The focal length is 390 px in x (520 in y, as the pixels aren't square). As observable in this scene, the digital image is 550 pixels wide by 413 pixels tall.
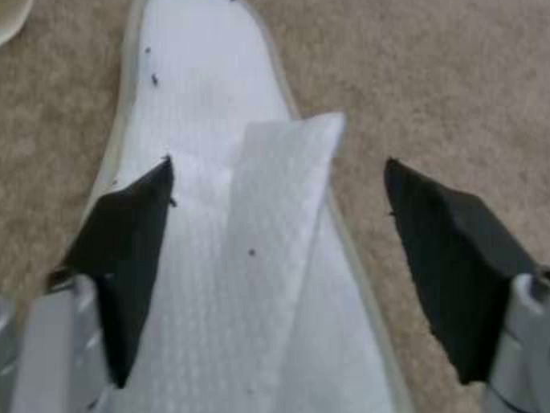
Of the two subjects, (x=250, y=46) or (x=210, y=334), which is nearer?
(x=210, y=334)

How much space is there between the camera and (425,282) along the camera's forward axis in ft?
0.362

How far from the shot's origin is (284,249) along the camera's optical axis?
152 millimetres

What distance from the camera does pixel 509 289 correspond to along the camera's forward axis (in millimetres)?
83

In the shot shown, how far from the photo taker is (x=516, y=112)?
313 mm

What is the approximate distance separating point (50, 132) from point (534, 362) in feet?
0.617

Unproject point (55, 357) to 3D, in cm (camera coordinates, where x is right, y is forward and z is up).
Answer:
(-3.6, 6.2, -1.9)

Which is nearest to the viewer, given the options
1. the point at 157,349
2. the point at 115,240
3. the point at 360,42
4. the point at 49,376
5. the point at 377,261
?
the point at 49,376

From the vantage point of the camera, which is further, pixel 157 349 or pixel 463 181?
pixel 463 181

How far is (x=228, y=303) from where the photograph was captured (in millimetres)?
146

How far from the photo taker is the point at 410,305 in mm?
181

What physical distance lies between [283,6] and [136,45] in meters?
0.137

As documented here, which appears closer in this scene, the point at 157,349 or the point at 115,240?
the point at 115,240

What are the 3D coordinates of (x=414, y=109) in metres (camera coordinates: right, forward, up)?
(0.096, 0.276, 0.051)

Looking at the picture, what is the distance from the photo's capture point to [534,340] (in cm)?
7.7

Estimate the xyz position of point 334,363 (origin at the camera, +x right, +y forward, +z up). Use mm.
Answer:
(22, 149, -44)

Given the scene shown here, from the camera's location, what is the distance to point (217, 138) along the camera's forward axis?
0.192m

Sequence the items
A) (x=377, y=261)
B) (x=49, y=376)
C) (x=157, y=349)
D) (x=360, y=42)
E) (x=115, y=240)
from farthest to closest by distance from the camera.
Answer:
(x=360, y=42) → (x=377, y=261) → (x=157, y=349) → (x=115, y=240) → (x=49, y=376)

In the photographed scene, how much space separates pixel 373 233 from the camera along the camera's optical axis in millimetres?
200

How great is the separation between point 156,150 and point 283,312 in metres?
0.082

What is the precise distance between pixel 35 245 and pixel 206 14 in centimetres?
15.4

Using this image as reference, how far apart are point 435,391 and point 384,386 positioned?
0.026 meters
